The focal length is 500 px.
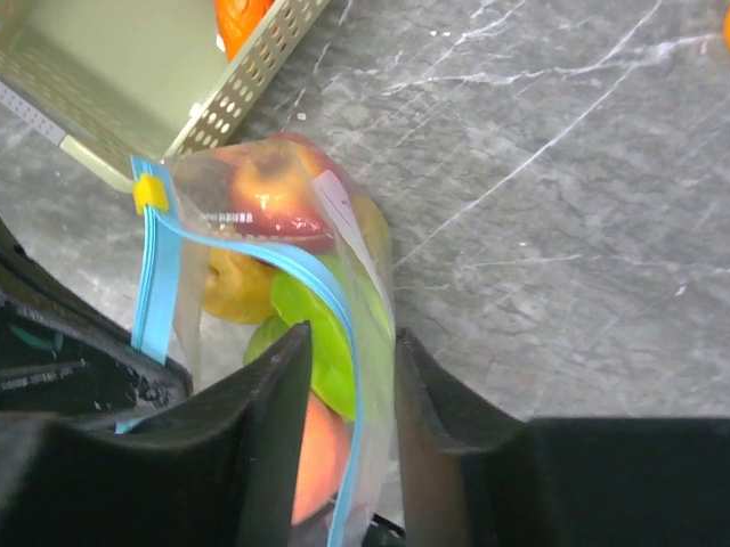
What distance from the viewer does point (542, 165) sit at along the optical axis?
385 mm

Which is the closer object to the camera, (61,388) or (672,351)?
(61,388)

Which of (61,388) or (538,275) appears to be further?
(538,275)

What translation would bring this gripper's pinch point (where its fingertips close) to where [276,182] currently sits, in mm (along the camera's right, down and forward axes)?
(-42, -66, 111)

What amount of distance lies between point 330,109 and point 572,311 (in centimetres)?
25.0

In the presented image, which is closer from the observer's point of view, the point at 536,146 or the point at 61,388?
the point at 61,388

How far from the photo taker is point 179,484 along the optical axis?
49 mm

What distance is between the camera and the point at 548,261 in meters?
0.389

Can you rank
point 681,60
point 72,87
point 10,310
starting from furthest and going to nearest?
point 72,87 → point 681,60 → point 10,310

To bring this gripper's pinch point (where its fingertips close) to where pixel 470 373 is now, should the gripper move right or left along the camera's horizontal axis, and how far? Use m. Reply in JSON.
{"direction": "right", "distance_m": 0.089}

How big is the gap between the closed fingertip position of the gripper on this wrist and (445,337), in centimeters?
25.9

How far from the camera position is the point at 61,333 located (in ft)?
0.570

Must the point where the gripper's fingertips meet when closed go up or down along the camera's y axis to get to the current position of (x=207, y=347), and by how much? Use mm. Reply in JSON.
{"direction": "down", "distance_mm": 43}

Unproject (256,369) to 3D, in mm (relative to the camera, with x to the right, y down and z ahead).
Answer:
(-23, 20, 103)

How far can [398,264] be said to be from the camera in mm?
396

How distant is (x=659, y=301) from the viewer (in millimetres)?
386

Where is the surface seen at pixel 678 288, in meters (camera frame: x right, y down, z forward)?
(0.246, 0.012, 0.384)

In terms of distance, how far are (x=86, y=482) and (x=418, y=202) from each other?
0.368 meters

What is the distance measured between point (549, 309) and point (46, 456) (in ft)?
1.299

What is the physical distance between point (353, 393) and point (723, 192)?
338 mm

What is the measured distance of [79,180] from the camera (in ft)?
1.338

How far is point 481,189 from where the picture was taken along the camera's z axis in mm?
389

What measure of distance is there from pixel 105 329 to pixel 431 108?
0.294 metres

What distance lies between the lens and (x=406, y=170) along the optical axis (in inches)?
15.42

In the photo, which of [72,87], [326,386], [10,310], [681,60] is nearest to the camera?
[10,310]

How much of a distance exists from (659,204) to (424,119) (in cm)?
19.5

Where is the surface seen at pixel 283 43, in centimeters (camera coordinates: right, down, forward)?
(-6.0, -16.9, 36.2)
